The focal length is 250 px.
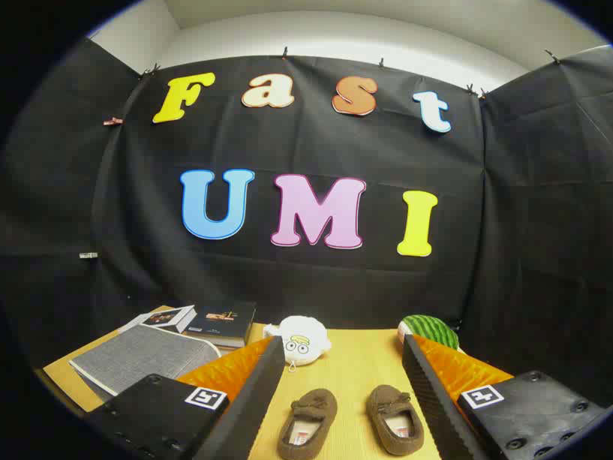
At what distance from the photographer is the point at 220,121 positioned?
3.087ft

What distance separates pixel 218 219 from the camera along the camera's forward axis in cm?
97.2

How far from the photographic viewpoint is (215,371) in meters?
0.096

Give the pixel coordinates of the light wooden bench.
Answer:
[350, 374]

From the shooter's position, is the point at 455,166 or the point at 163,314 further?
the point at 455,166

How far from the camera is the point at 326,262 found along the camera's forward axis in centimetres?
98.2

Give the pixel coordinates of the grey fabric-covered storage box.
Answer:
(143, 356)

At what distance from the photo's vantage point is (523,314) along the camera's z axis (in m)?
0.632

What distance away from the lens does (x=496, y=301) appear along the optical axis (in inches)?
31.52

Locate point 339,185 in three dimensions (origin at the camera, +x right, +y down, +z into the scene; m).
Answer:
(0.127, -0.203, 0.959)

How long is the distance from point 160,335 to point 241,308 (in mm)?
374

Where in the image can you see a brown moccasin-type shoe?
[308, 423]

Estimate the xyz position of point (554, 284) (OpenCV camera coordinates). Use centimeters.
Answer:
(87.0, 22.4, 51.9)

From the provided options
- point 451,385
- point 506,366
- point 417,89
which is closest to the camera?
point 451,385

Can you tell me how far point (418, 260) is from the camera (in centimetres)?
98.1

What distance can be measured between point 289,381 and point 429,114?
4.322 feet

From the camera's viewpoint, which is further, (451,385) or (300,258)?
(300,258)

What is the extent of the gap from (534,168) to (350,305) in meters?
1.060

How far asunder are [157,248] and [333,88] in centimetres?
112.4

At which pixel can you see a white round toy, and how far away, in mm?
(301, 341), 604 mm

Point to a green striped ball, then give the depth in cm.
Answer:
(430, 331), 53.8 cm

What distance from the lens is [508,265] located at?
2.559 feet
